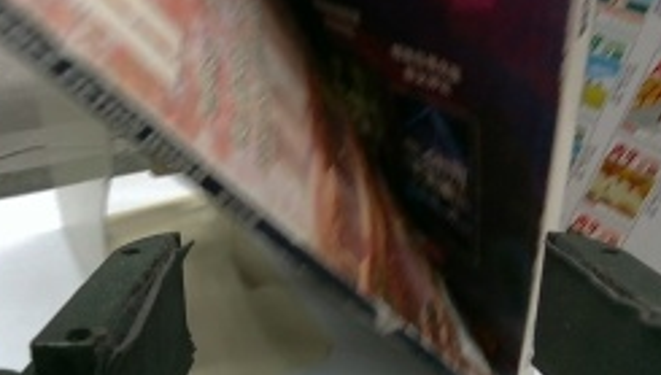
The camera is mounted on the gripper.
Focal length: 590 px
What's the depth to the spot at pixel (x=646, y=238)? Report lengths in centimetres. 25.3
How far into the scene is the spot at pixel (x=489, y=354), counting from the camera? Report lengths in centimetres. 23.4
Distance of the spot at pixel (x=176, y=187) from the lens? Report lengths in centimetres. 34.8
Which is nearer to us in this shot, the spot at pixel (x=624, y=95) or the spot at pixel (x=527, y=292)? spot at pixel (x=527, y=292)
